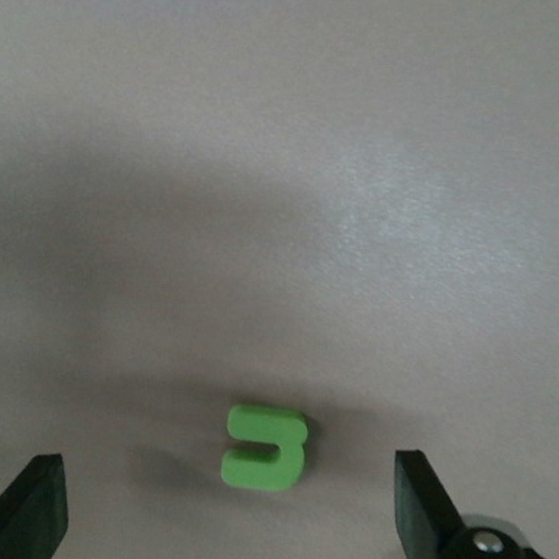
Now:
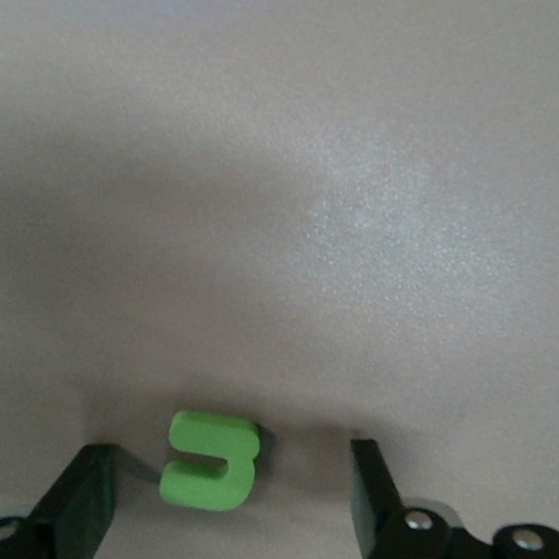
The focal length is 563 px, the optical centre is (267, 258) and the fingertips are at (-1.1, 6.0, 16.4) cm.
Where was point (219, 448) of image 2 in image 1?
[271, 436]
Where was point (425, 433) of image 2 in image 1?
[453, 417]
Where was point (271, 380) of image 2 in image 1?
[314, 373]
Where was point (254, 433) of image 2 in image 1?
[302, 422]
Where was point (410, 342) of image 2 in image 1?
[435, 335]
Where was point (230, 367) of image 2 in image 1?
[277, 363]
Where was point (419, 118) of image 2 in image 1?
[431, 137]
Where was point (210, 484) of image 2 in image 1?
[265, 467]
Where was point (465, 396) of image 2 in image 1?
[487, 381]
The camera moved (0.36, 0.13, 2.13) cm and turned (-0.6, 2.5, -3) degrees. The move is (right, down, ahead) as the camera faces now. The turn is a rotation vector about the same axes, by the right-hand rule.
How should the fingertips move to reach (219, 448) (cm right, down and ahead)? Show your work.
In image 1: (271, 436)
Lens distortion: small
With the camera's turn undone = (271, 436) rotated by (0.6, -2.5, 3) degrees = (237, 429)
Disparity in y = 429 − 448 = -19 px
Pixels from centre = 429 − 258 = 171 px
Depth = (focal length × move down − pixels from centre × move ahead) ÷ disparity = (563 × 0.13 − 171 × 2.13) ÷ (-19) = (73.19 − 364.23) ÷ (-19) = -291.04 ÷ (-19) = 15.3 cm
Right of the camera = (x − centre x) × depth ÷ focal length = (219 − 267) × 15.3 ÷ 563 = -1.3 cm
Down from the camera = (y − centre y) × depth ÷ focal length = (448 − 258) × 15.3 ÷ 563 = 5.2 cm
From the fingertips = (right, down, depth) − fingertips = (-1.3, 5.2, 15.3) − (-1.1, 6.0, 16.4) = (-0.2, -0.8, -1.1) cm
Would closing now pinch that exact spot? yes
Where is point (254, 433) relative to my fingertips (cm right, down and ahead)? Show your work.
In image 1: (302, 422)
Lens distortion: small
With the camera's turn undone = (302, 422) rotated by (0.6, -2.5, 3) degrees = (269, 416)
Disparity in y = 416 − 433 = -17 px
Pixels from centre = 416 − 258 = 158 px
Depth = (focal length × move down − pixels from centre × move ahead) ÷ disparity = (563 × 0.13 − 158 × 2.13) ÷ (-17) = (73.19 − 336.54) ÷ (-17) = -263.35 ÷ (-17) = 15.5 cm
Right of the camera = (x − centre x) × depth ÷ focal length = (254 − 267) × 15.5 ÷ 563 = -0.4 cm
Down from the camera = (y − centre y) × depth ÷ focal length = (433 − 258) × 15.5 ÷ 563 = 4.8 cm
From the fingertips = (right, down, depth) − fingertips = (-0.4, 4.8, 15.5) − (-1.1, 6.0, 16.4) = (0.7, -1.2, -0.9) cm
Would closing now pinch that exact spot? maybe
